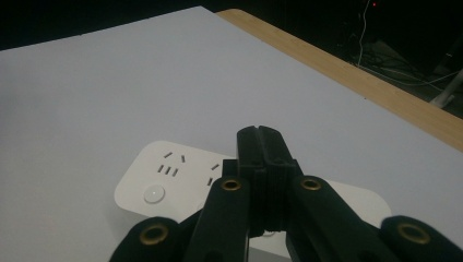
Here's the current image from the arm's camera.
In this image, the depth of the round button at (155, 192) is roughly 17.6 centimetres.
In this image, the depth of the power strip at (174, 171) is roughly 19.1 centimetres.
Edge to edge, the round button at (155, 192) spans 1.5 centimetres.
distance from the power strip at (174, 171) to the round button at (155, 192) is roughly 2.2 centimetres
